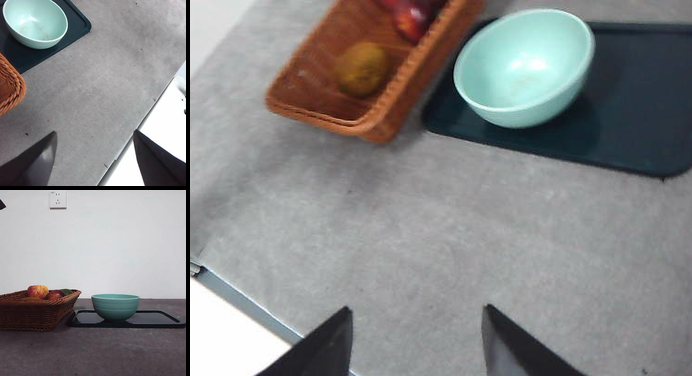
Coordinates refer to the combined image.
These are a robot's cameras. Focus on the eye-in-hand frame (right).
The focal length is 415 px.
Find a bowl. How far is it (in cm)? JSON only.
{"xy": [525, 64], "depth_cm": 42.5}
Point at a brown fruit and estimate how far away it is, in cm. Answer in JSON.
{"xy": [363, 67], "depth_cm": 48.0}
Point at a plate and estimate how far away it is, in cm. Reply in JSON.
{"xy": [648, 121], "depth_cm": 35.4}
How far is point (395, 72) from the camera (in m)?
0.52
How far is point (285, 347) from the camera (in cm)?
40.2
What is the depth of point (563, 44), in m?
0.39
